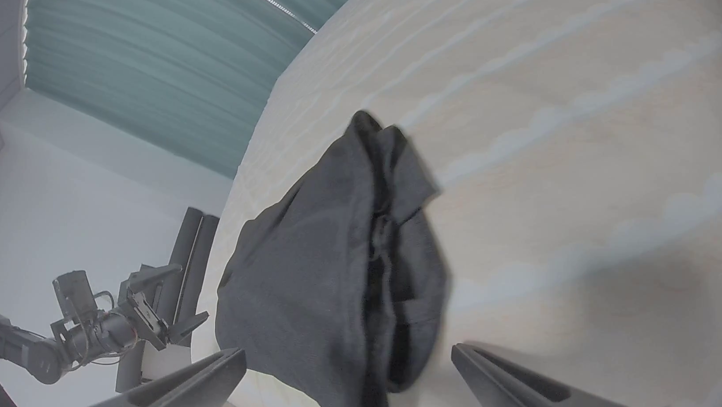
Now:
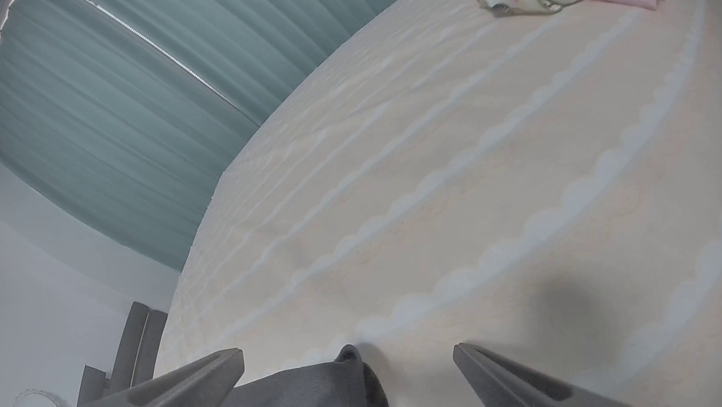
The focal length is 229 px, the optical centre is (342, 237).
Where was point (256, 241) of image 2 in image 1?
[326, 98]
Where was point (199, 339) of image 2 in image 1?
[266, 187]
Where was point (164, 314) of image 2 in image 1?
[216, 218]
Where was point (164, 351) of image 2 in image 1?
[225, 223]
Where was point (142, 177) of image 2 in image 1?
[198, 90]
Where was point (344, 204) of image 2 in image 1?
[408, 48]
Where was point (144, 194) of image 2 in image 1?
[200, 107]
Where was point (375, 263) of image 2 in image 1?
[432, 69]
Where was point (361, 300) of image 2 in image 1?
[421, 90]
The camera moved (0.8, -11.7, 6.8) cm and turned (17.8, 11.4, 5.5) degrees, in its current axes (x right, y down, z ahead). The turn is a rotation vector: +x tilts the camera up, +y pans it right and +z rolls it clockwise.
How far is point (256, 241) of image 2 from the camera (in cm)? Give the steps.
Same point in image 1: (326, 98)
Lens distortion: too large to triangulate
Estimated depth ≈ 32.6 cm
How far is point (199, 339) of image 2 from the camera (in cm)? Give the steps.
Same point in image 1: (266, 187)
Lens distortion: too large to triangulate
Estimated depth ≈ 32.0 cm
